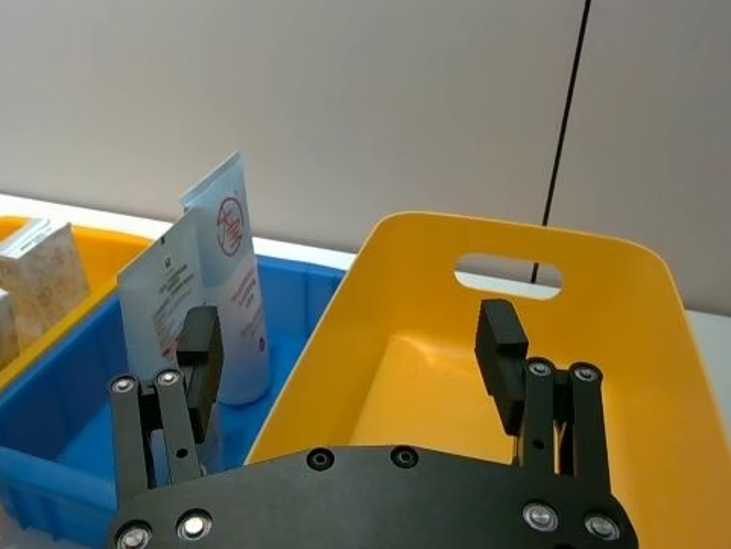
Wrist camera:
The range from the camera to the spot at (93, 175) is 677 mm.
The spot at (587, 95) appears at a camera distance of 477 mm.
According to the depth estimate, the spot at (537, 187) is 533 mm from the camera.
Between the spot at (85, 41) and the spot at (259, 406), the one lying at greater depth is the spot at (85, 41).
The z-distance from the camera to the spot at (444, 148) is 538 mm.
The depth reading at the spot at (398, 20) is 488 mm.
